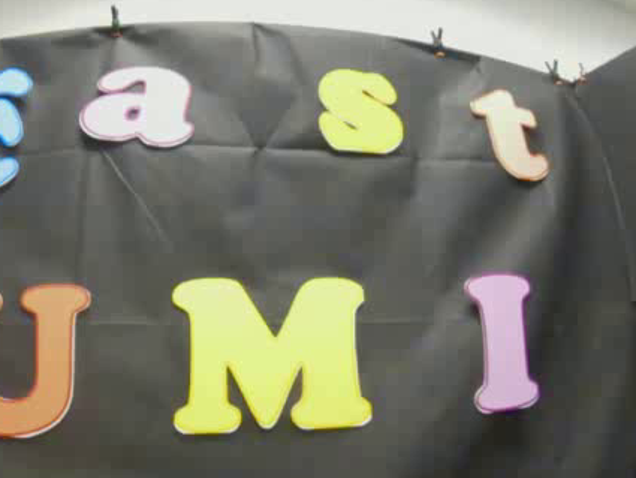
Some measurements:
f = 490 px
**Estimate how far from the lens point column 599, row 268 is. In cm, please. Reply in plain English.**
Measured from the camera, point column 599, row 268 is 106.0 cm away.

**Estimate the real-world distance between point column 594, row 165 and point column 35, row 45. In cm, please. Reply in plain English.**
distance from point column 594, row 165 to point column 35, row 45 is roughly 145.8 cm

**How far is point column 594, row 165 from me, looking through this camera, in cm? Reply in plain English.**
The camera sees point column 594, row 165 at a depth of 118.8 cm.

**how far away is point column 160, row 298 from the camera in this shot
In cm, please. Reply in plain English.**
The estimated depth of point column 160, row 298 from the camera is 81.8 cm.

